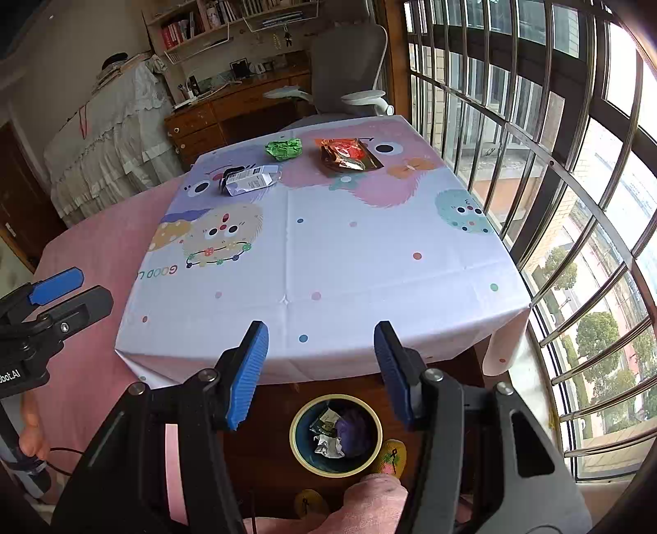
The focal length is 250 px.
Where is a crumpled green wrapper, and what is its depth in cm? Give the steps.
Pixel: (283, 149)
Edge pixels: (266, 153), (302, 147)
Size in pixels = sqrt((302 - 266)^2 + (153 - 147)^2) = 36 px
True size: about 8.5 cm
Distance = focal length * true size / size in pixels = 250 * 8.5 / 36 = 59.0 cm
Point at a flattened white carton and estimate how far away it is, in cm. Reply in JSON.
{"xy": [249, 180], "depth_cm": 50.3}
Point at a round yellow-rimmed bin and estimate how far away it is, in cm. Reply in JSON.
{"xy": [336, 436], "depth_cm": 64.1}
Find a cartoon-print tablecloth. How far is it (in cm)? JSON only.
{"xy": [329, 255], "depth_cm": 37.4}
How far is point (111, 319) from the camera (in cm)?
54.8
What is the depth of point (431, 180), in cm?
44.8
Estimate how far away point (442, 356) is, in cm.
34.4
